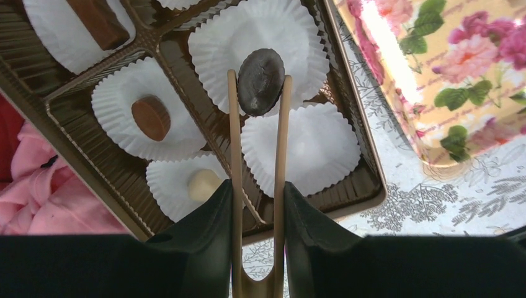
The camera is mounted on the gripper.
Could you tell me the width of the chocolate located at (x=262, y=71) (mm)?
about 23 millimetres

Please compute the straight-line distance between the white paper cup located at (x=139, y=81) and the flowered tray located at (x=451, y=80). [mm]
about 235 millimetres

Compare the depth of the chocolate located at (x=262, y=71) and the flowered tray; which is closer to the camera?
the chocolate

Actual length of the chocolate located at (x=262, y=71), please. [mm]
about 33 millimetres

